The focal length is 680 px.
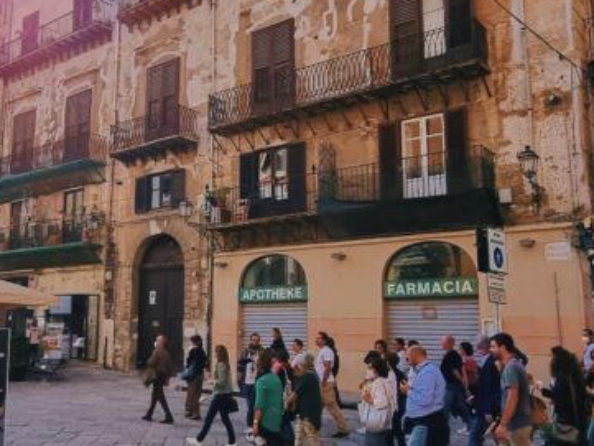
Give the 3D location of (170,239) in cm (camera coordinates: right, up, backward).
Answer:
(-396, -50, -2047)

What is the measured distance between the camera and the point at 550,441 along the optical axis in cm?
755

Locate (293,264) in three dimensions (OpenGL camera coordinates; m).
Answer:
(-0.18, -1.05, -17.66)

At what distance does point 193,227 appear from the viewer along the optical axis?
19.6 m

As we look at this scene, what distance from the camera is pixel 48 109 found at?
24114 millimetres

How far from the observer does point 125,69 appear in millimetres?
21951

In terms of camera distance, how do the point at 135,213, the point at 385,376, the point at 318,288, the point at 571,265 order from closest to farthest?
the point at 385,376 < the point at 571,265 < the point at 318,288 < the point at 135,213

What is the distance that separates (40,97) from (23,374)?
11.6 metres

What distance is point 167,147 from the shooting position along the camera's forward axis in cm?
2018

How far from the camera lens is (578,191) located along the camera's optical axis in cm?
1442

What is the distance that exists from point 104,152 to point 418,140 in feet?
35.6

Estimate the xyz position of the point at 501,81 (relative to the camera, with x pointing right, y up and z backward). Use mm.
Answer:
(4287, 3070, -15483)

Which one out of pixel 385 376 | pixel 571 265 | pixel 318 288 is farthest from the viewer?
pixel 318 288

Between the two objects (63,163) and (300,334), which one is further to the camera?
(63,163)

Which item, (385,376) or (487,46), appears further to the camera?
(487,46)

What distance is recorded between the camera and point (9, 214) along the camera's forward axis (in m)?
24.7

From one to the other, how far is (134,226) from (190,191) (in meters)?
2.50

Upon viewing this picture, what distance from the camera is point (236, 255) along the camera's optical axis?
18498mm

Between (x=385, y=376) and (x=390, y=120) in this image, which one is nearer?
(x=385, y=376)

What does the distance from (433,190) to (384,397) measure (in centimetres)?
889

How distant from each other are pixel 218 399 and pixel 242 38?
12.8 meters

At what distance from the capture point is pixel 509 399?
267 inches

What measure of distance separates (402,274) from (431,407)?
31.0 feet
